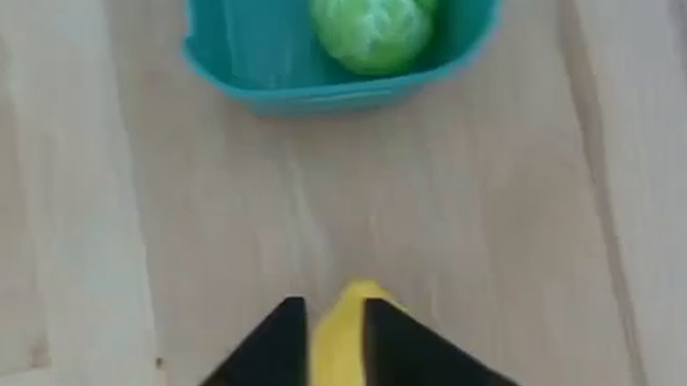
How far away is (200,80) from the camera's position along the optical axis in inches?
9.52

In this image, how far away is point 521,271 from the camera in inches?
9.44

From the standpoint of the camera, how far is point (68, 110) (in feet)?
0.774

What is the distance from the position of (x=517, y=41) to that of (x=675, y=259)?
0.361ft

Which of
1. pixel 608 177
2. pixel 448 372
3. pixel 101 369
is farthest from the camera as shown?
pixel 608 177

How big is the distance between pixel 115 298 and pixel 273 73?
0.375 feet

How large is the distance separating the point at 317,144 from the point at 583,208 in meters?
0.112

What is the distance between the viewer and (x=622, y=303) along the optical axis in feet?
0.790

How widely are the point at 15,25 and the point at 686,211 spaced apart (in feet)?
0.962

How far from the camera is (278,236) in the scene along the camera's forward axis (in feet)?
0.771

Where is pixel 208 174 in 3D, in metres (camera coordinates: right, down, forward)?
(-0.057, -0.008, 0.236)

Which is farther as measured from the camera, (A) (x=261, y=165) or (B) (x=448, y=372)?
(A) (x=261, y=165)

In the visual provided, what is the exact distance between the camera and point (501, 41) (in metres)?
0.253

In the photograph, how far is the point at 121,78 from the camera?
23.9 cm

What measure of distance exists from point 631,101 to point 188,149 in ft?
0.609

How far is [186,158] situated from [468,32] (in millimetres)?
120

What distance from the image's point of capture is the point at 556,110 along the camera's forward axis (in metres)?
0.250

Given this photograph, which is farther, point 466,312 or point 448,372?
point 466,312

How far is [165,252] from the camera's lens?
231 mm

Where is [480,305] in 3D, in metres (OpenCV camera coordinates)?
(0.055, 0.046, 0.237)

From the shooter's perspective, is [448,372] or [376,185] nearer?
[448,372]

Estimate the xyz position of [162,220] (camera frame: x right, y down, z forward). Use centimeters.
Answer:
(-7.6, 1.1, 23.3)

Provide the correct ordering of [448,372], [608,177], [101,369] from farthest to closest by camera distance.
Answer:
[608,177] → [101,369] → [448,372]
